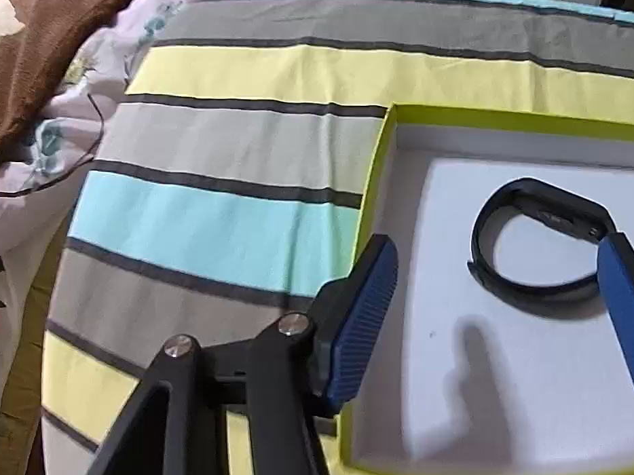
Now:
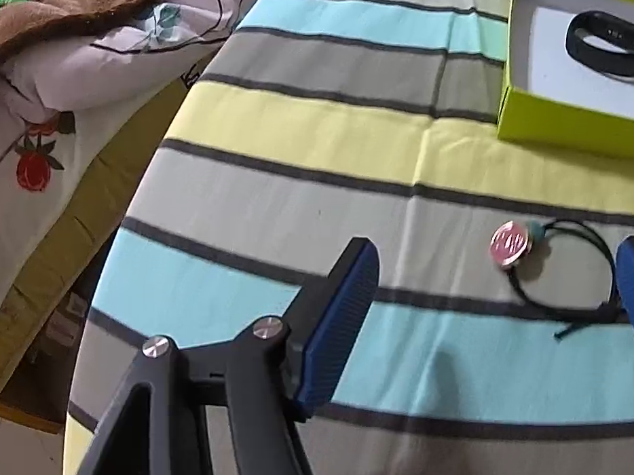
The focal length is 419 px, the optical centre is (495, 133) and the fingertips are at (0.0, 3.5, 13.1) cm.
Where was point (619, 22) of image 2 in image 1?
[563, 198]
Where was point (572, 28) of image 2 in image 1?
[485, 216]
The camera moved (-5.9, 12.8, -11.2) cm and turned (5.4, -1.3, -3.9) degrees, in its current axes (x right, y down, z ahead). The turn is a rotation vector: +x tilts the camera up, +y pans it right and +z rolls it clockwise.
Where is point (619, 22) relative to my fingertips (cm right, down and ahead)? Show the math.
Match in image 1: (563, 198)
Lens distortion: small
With the camera's turn undone = (563, 198) rotated by (-5.4, 1.3, 3.9) degrees = (568, 244)
Parallax in y = 244 - 22 = 222 px
Pixels from centre = 244 - 133 = 111 px
Depth = (focal length * move down - pixels from centre * move ahead) / parallax = (419 * 12.8 - 111 * (-11.2)) / 222 = (5363.2 - (-1243.2)) / 222 = 6606.4 / 222 = 29.8 cm
Right of the camera ~ 9.3 cm
Down from the camera ~ -8.4 cm
From the fingertips = (right, down, depth) - fingertips = (9.3, -8.4, 29.8) - (0.0, 3.5, 13.1) = (9.3, -11.9, 16.7) cm
Between the fingers? no
